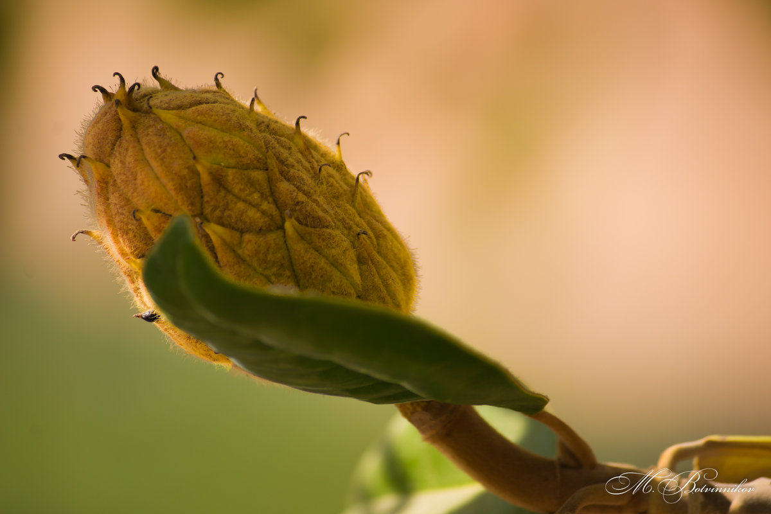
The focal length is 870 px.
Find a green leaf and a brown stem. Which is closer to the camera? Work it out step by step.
Green leaf: at (321, 336), depth ≈ 13.3 cm
Brown stem: at (568, 441), depth ≈ 18.4 cm
Compare the depths: 13.3 < 18.4
Closer to the camera: green leaf
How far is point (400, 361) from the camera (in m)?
0.141
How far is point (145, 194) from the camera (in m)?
0.151
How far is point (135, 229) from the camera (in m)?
0.152
